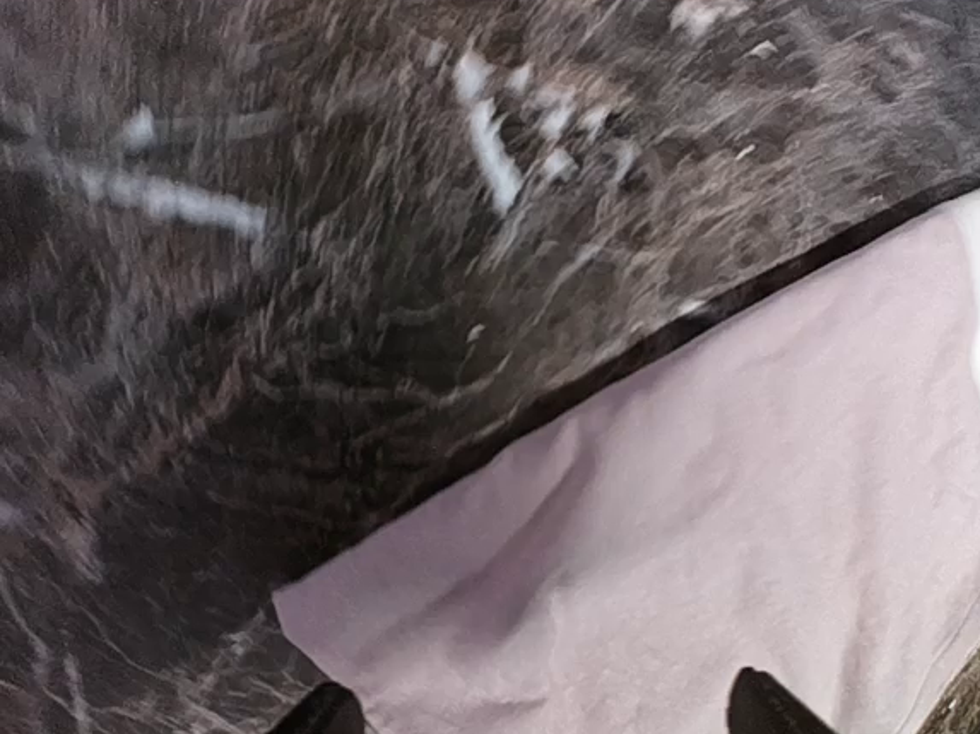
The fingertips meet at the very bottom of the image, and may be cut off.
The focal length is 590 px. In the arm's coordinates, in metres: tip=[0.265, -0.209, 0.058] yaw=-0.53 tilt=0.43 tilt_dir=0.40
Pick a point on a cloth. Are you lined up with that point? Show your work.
Cloth: at (804, 500)
Spot straight below the gripper: (499, 617)
Error right in the picture ~ 0.089 m
Error up in the picture ~ 0.018 m
Picture right, in the arm's axes = (cos(yaw), sin(yaw)) = (cos(-0.53), sin(-0.53)) = (0.863, -0.506)
Picture up, in the arm's axes = (-sin(yaw), cos(yaw)) = (0.506, 0.863)
Move = error right * picture right + error up * picture up = 0.089 * (0.863, -0.506) + 0.018 * (0.506, 0.863) = (0.086, -0.029) m
Goal = tip + move = (0.265, -0.209) + (0.086, -0.029) = (0.351, -0.238) m
Length of the move = sqrt(0.086**2 + (-0.029)**2) = 0.091 m
Lined up (within 0.02 m)? 0.091 >= 0.02, so no
